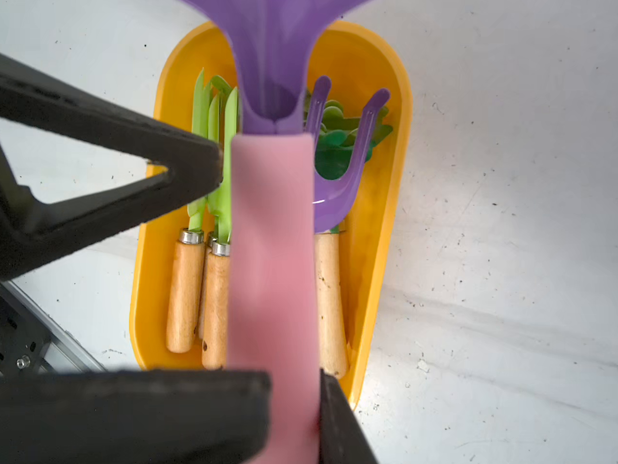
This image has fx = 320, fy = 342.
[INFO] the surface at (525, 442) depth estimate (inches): 9.8
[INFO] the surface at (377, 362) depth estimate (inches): 10.4
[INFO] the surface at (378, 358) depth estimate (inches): 10.4
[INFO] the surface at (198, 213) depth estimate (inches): 9.2
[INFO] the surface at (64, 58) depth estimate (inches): 11.6
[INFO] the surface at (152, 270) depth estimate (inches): 9.0
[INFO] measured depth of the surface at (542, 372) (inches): 9.6
